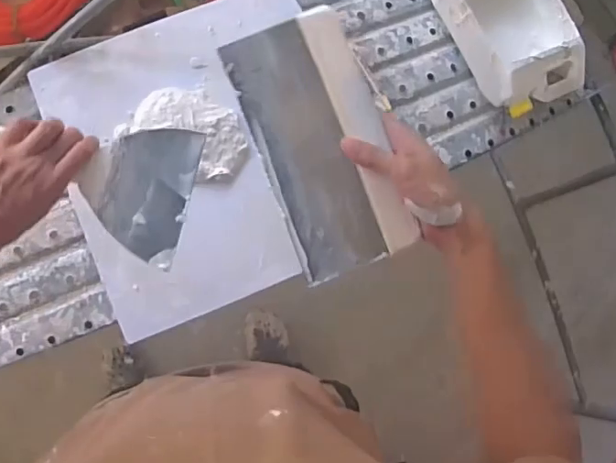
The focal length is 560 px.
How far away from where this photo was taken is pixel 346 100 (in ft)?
1.76

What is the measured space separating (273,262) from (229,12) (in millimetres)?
376

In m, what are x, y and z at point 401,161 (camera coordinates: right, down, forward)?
(0.087, -0.063, 0.509)

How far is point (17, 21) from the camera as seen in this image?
1.25 meters

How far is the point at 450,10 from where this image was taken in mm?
838

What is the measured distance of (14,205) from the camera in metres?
0.46

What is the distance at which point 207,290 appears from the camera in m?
0.74

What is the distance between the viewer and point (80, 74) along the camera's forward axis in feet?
2.44

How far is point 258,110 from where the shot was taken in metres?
0.53

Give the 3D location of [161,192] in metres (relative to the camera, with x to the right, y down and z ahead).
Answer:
(-0.139, -0.037, 0.524)

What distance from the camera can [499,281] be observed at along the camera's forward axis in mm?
512

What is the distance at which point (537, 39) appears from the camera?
0.89 metres

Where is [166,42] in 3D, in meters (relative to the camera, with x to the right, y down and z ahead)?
(-0.199, -0.276, 0.770)
